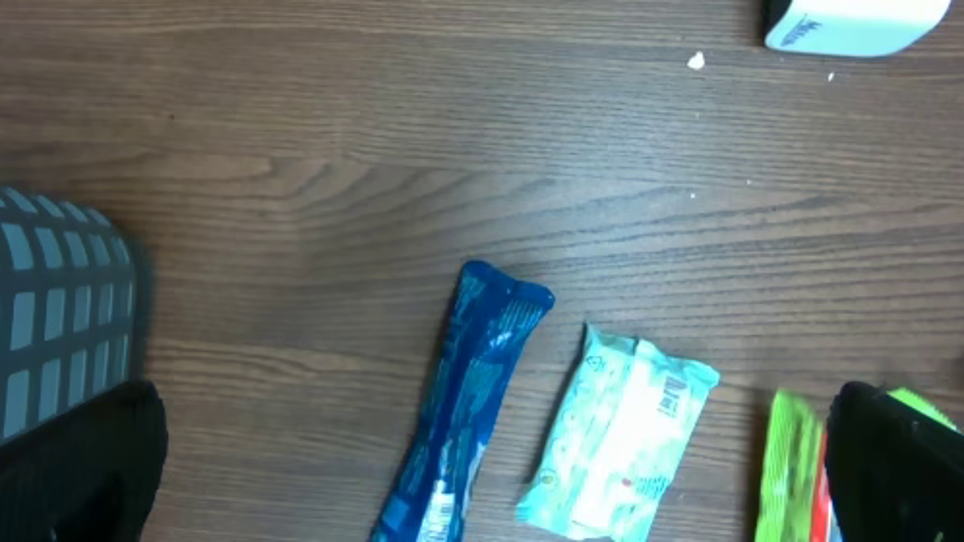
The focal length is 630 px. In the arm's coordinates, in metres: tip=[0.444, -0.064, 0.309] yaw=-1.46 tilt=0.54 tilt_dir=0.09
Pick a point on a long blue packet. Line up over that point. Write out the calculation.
Long blue packet: pixel (498, 310)
Going straight down, the gripper lands at: (478, 291)
Error right in the picture ~ 0.012 m
Error up in the picture ~ -0.010 m
Picture right, in the arm's axes = (cos(yaw), sin(yaw)) = (cos(-1.46), sin(-1.46)) = (0.111, -0.994)
Picture up, in the arm's axes = (-sin(yaw), cos(yaw)) = (0.994, 0.111)
Move = error right * picture right + error up * picture up = 0.012 * (0.111, -0.994) + (-0.010) * (0.994, 0.111) = (-0.009, -0.013) m
New position = tip + move = (0.444, -0.064) + (-0.009, -0.013) = (0.435, -0.077) m
Distance to move = sqrt((-0.009)**2 + (-0.013)**2) = 0.016 m
Lined up before moving (within 0.02 m)? 0.016 < 0.02, so yes
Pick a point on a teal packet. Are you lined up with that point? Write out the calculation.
Teal packet: pixel (635, 395)
Going straight down, the gripper lands at: (478, 291)
Error right in the picture ~ 0.094 m
Error up in the picture ~ -0.060 m
Picture right, in the arm's axes = (cos(yaw), sin(yaw)) = (cos(-1.46), sin(-1.46)) = (0.111, -0.994)
Picture up, in the arm's axes = (-sin(yaw), cos(yaw)) = (0.994, 0.111)
Move = error right * picture right + error up * picture up = 0.094 * (0.111, -0.994) + (-0.060) * (0.994, 0.111) = (-0.049, -0.100) m
New position = tip + move = (0.444, -0.064) + (-0.049, -0.100) = (0.395, -0.164) m
Distance to move = sqrt((-0.049)**2 + (-0.100)**2) = 0.111 m
Lined up (within 0.02 m)? 0.111 >= 0.02, so no
